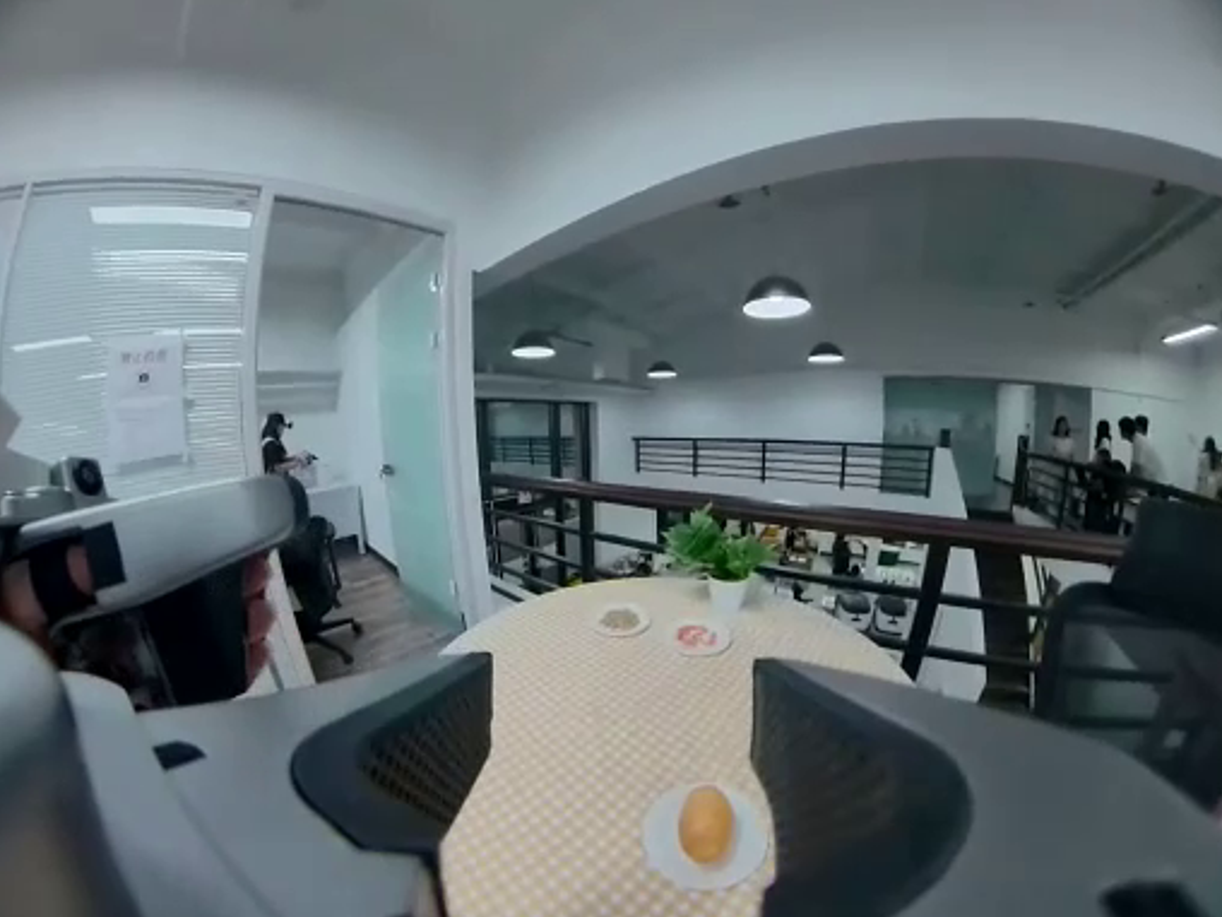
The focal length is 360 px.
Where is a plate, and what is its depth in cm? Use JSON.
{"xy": [693, 639], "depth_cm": 78.7}
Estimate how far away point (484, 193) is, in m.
1.722
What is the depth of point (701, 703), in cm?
59.1
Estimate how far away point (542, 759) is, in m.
0.478
